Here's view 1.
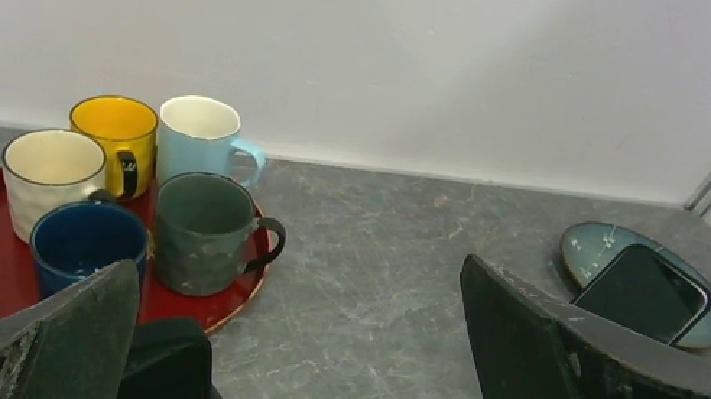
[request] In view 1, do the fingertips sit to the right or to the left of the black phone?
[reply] left
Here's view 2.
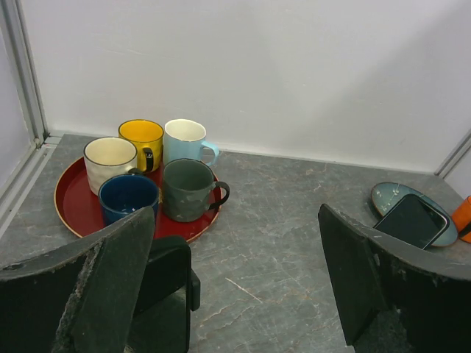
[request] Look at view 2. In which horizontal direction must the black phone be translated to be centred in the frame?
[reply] left
